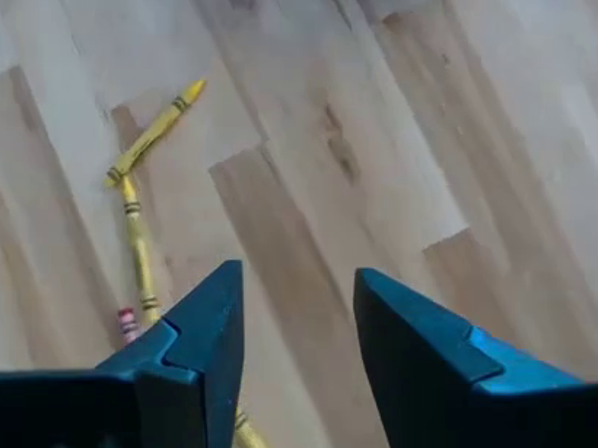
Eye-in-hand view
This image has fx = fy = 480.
Input: On the wrist camera, does the arm need to shift up or down to be pointed dead at the yellow crayon at [185, 99]?
Output: up
Input: The yellow crayon at [185, 99]: how far in front of the fingers, along the direction the hand points?
Output: 215 mm
Input: what's the side-to-side gap from the fingers to the yellow crayon at [185, 99]
Output: left: 63 mm
